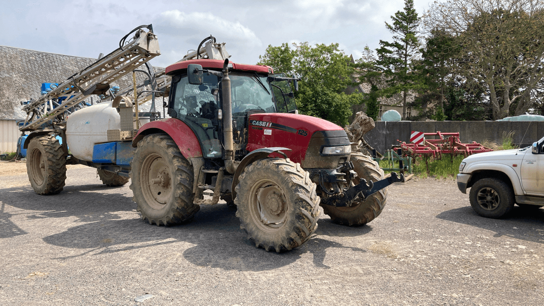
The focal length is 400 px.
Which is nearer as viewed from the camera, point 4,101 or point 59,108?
point 59,108

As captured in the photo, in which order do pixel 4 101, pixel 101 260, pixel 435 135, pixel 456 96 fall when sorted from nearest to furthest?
pixel 101 260 < pixel 435 135 < pixel 4 101 < pixel 456 96

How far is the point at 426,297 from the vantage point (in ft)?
12.7

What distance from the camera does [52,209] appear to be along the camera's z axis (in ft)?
27.5

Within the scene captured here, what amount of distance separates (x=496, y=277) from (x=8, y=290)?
205 inches

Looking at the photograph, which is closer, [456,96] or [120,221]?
[120,221]

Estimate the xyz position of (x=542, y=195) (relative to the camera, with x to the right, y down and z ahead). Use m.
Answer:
(4.56, 0.71, 6.71)

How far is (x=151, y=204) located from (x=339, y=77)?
31.0 m

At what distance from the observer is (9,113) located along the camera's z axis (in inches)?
1018

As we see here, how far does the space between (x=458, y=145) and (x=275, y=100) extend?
865 centimetres

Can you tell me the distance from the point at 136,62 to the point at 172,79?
261cm

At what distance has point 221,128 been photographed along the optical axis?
20.6ft

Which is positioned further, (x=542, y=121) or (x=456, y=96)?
(x=456, y=96)

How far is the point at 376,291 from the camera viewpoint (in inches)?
158

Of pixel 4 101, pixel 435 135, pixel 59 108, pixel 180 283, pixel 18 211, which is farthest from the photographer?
pixel 4 101

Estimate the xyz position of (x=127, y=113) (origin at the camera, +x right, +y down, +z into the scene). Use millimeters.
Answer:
(-3014, -813, 8273)

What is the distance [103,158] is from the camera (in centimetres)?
859

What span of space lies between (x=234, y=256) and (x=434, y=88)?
3405 cm

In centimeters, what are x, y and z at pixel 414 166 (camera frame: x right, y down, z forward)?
(465, 43, 1300)

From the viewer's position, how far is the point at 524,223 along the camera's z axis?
6793 mm

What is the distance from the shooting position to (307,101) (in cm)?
3362

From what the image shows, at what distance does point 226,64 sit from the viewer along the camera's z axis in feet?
18.8

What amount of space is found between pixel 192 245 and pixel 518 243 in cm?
465
